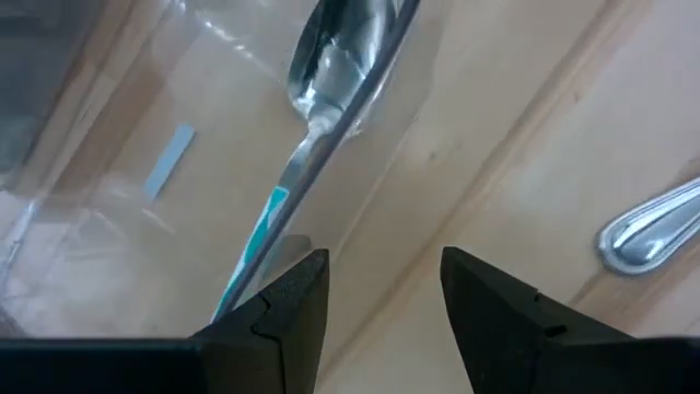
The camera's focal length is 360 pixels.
- How far must I translate sideways so my jaws align with the shiny metal spoon at x=642, y=236, in m? Tell me briefly.
- Probably 0.094 m right.
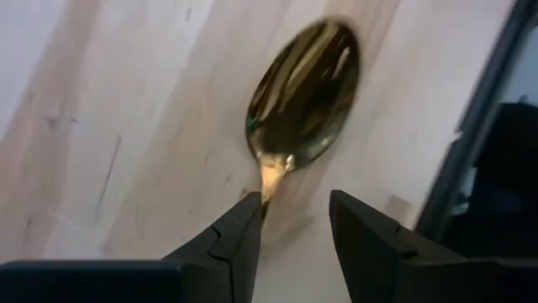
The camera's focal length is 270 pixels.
- How far must I translate sideways so my jaws align with the gold spoon at x=301, y=102, in m? Tell me briefly.
- Probably 0.002 m right.
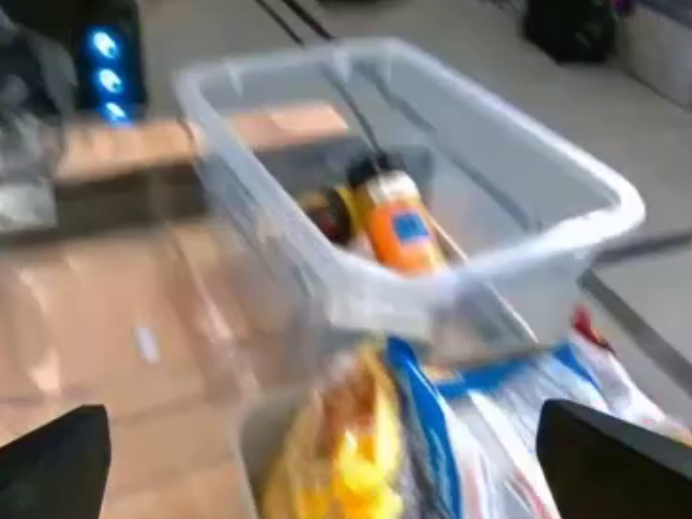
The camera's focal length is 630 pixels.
- How far must I translate sideways so my jaws align with the bottle at x=392, y=213, in m? Tell me briefly.
- Probably 0.071 m right.
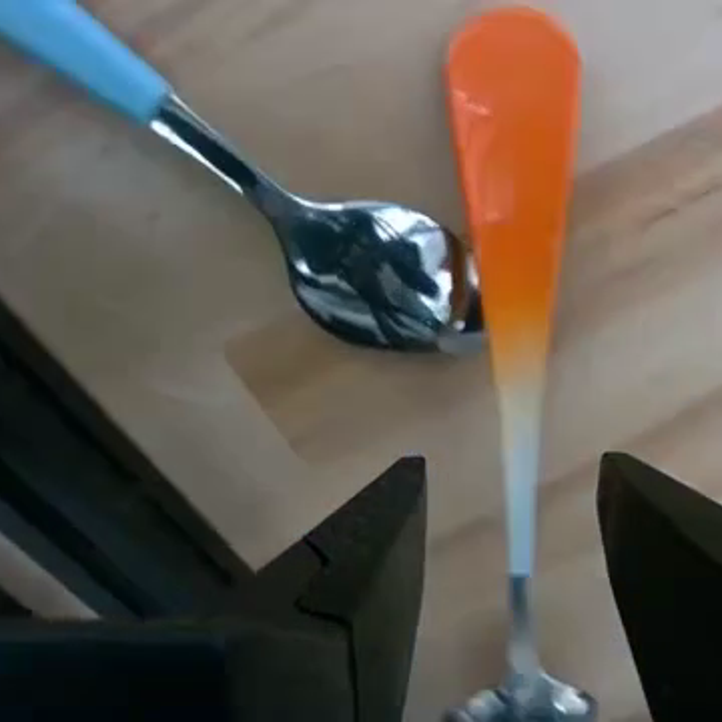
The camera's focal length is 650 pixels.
- How far must I translate sideways so my jaws align with the orange spoon at x=514, y=53, in m? Tell me briefly.
- Probably 0.001 m left.
